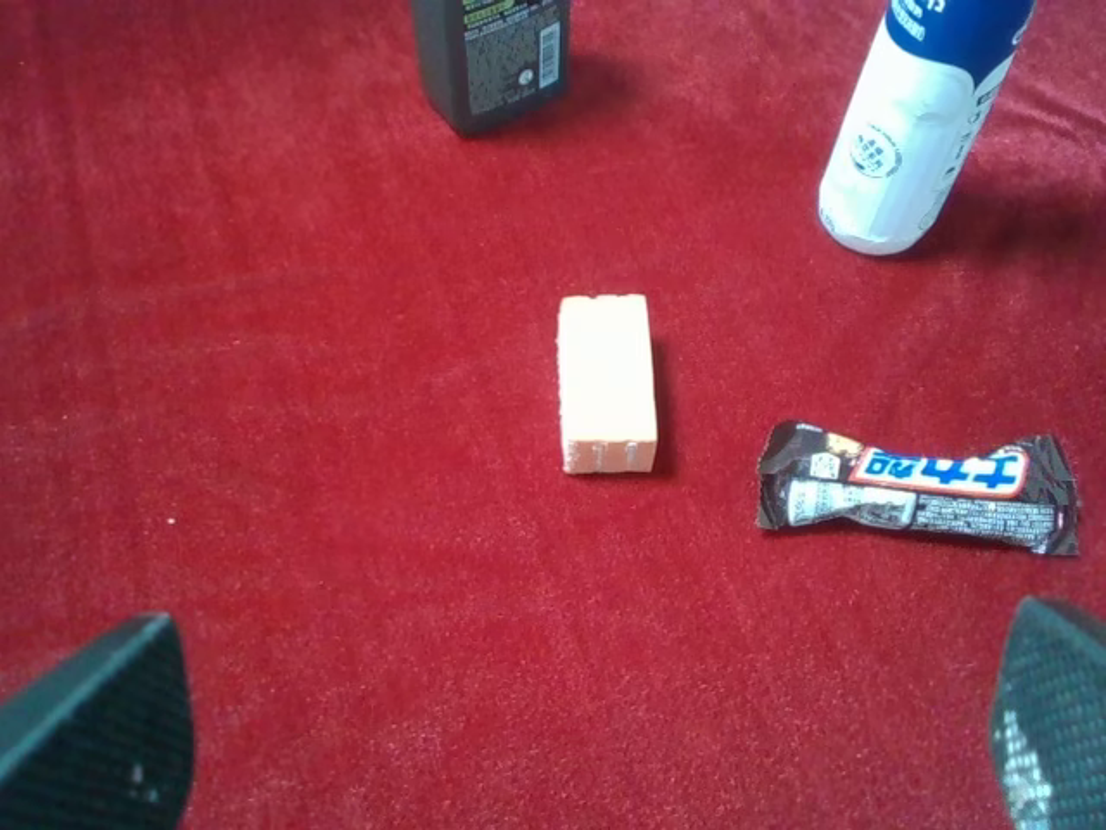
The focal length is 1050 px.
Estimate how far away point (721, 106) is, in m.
0.507
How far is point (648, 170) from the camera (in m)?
0.484
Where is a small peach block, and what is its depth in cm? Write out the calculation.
Pixel: (605, 383)
Edge pixels: (602, 294), (611, 472)
Size in pixels = √((611 − 602)² + (472 − 294)²) = 178 px
Physical size ≈ 7.0 cm
Depth = focal length × physical size / size in pixels = 1050 × 7.0 / 178 = 41.3 cm
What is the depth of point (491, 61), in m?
0.459
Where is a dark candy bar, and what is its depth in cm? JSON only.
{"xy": [916, 493], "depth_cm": 37.5}
